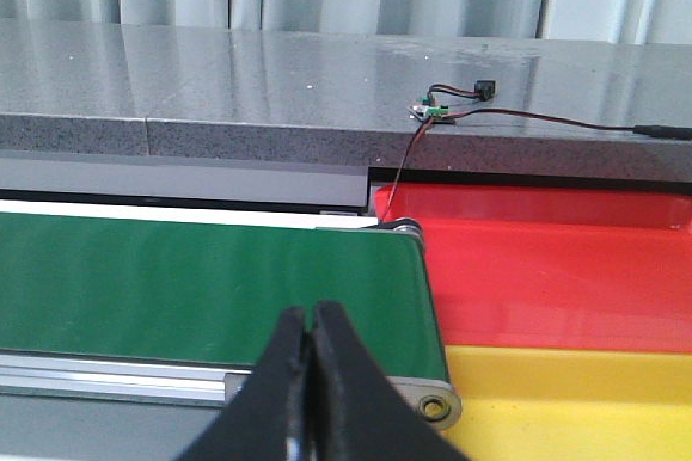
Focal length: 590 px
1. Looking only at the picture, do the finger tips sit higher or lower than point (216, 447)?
higher
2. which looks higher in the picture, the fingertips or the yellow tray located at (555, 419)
the fingertips
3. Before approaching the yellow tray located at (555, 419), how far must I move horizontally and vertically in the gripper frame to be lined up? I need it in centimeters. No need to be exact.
right: 14 centimeters, down: 18 centimeters
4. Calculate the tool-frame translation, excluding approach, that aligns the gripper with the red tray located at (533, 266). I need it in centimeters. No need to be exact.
right: 19 centimeters, down: 17 centimeters
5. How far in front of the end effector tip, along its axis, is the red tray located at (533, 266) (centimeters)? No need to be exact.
about 36 centimeters
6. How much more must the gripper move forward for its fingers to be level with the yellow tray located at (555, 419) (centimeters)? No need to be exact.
about 19 centimeters
